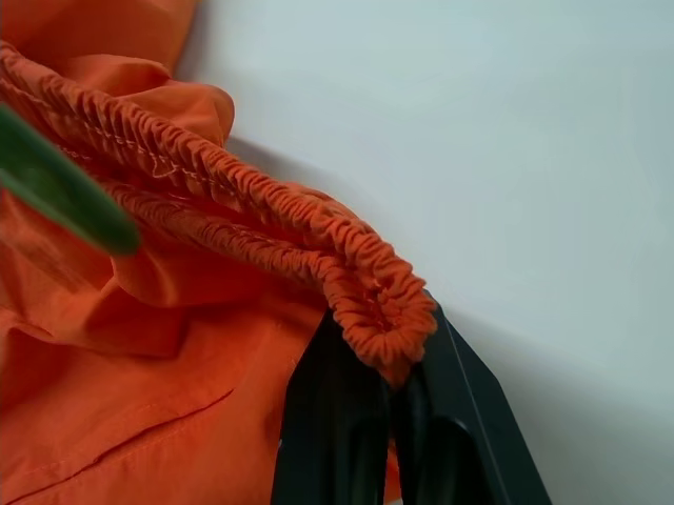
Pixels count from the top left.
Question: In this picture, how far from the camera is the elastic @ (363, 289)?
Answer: 6.7 cm

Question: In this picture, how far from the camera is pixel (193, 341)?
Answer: 11.8 cm

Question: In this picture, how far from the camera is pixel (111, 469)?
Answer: 10.9 cm

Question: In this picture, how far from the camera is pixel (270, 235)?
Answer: 7.9 cm

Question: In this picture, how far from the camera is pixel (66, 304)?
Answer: 12.3 cm

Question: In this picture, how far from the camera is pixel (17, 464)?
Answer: 12.3 cm

